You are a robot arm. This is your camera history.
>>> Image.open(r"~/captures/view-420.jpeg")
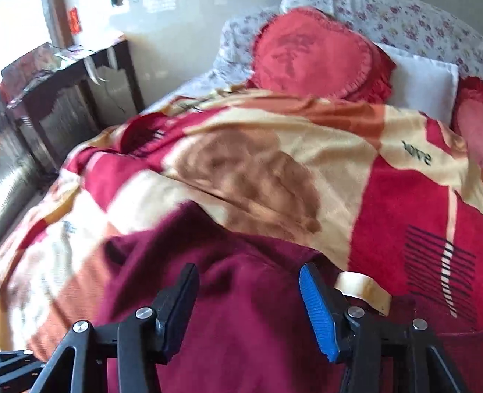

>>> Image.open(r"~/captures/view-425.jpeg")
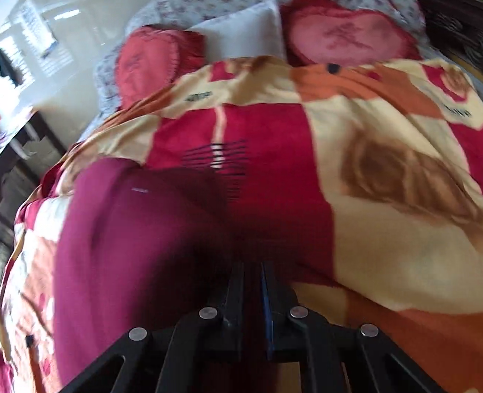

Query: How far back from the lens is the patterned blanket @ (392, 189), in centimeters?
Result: 20.9 cm
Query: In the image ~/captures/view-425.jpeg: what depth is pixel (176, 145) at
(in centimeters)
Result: 35.4 cm
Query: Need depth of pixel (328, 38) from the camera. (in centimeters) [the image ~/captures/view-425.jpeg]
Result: 50.4 cm
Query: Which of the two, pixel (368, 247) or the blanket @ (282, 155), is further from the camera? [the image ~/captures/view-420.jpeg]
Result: The blanket @ (282, 155)
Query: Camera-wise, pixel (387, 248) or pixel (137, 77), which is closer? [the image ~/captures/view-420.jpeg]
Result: Pixel (387, 248)
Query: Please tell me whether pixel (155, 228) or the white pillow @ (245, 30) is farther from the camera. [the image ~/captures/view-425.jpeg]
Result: The white pillow @ (245, 30)
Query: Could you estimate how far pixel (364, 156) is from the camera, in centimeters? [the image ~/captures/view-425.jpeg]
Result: 23.6 cm
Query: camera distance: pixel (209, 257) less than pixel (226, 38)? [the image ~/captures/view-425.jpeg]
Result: Yes
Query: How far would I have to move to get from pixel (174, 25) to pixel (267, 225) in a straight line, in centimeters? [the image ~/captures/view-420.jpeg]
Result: 146.2 cm
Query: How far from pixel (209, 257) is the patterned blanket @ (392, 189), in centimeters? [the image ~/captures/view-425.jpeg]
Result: 21.3 cm
